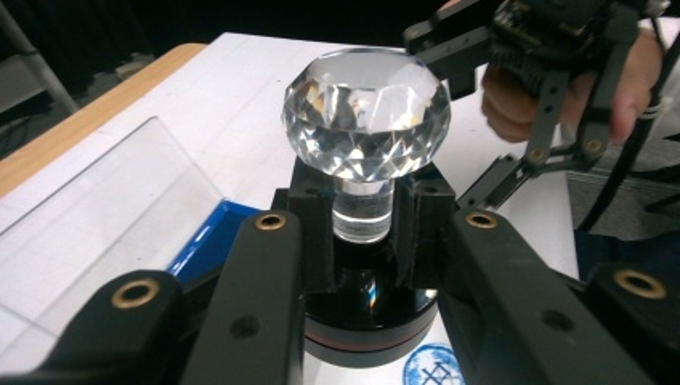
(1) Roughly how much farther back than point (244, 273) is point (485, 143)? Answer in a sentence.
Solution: Point (485, 143) sits deeper in the scene than point (244, 273), by 28.2 cm.
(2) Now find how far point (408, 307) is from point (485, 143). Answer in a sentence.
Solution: From point (485, 143) to point (408, 307) it is 28.7 cm.
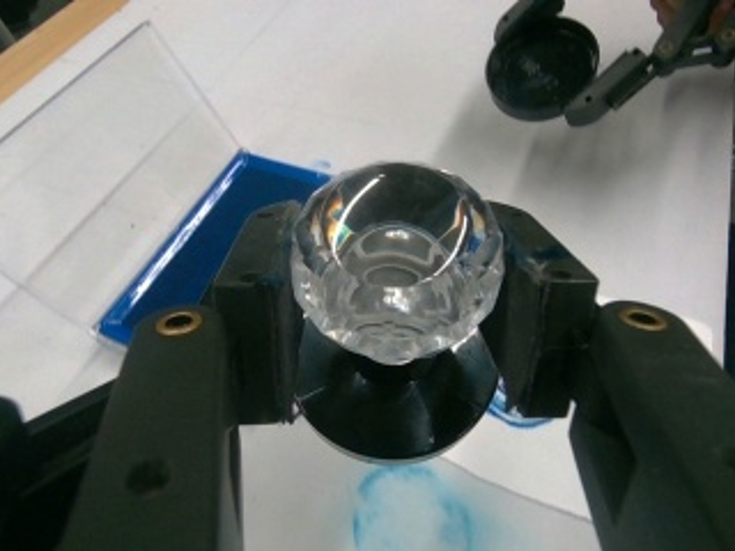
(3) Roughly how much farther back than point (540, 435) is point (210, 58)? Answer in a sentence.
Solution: Point (210, 58) sits deeper in the scene than point (540, 435), by 18.2 cm.
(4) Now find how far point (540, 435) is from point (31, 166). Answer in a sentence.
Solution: From point (31, 166) to point (540, 435) it is 24.9 cm.
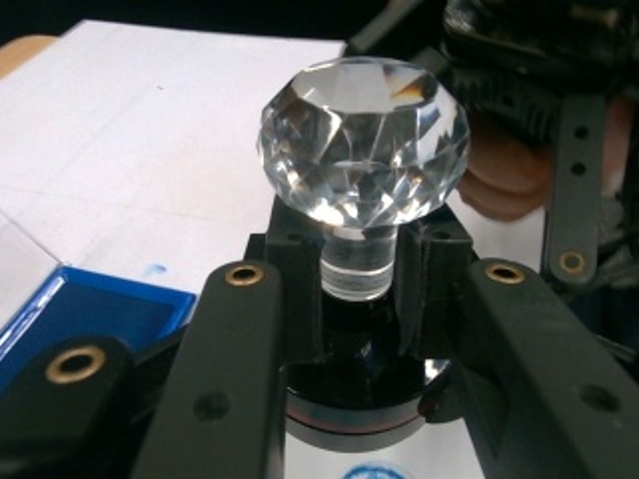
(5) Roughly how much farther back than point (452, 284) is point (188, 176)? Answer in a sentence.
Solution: Point (188, 176) sits deeper in the scene than point (452, 284), by 23.4 cm.
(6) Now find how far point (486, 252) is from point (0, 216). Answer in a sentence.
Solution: From point (0, 216) to point (486, 252) it is 26.7 cm.
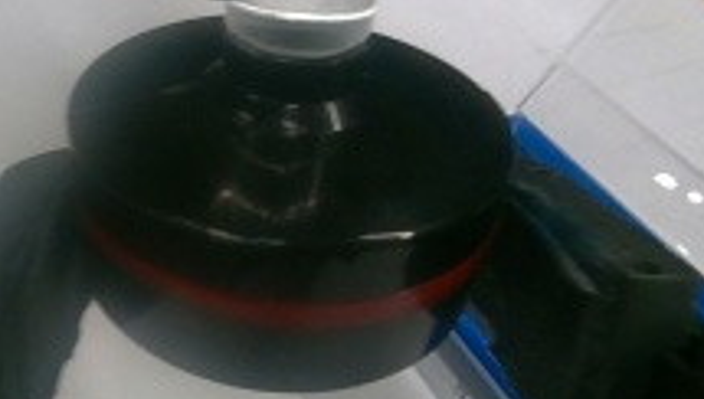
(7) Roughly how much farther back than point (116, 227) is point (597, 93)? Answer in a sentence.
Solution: Point (597, 93) sits deeper in the scene than point (116, 227), by 24.8 cm.
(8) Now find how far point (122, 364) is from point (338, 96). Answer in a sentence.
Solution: From point (338, 96) to point (122, 364) it is 11.2 cm.
